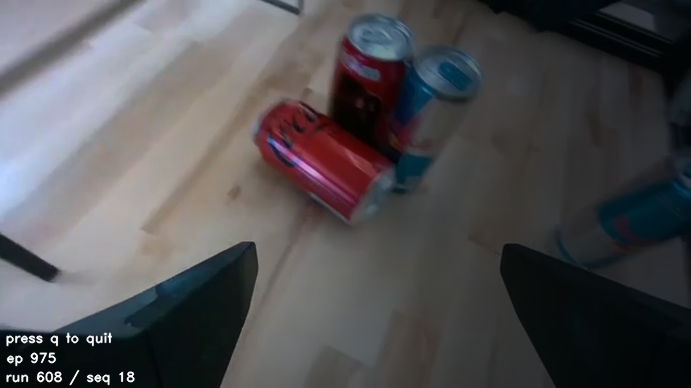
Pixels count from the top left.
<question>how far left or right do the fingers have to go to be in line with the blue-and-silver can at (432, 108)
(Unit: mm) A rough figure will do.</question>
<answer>right by 49 mm</answer>
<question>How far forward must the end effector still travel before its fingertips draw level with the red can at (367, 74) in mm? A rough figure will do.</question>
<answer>183 mm</answer>
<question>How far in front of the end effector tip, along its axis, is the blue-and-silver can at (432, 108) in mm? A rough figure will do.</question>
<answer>158 mm</answer>
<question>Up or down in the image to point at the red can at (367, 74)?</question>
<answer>up</answer>
